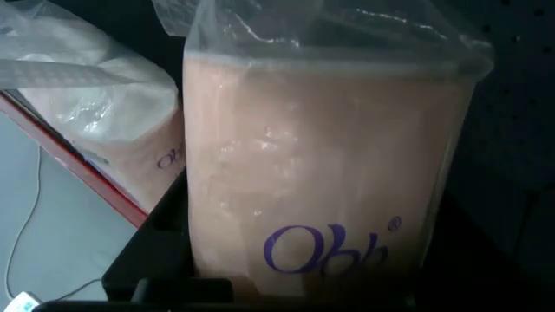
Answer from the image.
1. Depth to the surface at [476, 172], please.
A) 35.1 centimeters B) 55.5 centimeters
A
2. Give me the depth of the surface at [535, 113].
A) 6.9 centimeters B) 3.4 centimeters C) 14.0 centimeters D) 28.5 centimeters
D
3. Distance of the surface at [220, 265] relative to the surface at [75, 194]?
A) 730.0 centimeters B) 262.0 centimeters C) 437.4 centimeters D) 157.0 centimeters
D
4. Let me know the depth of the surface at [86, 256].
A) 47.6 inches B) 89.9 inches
A
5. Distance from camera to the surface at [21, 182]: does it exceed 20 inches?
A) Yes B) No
A
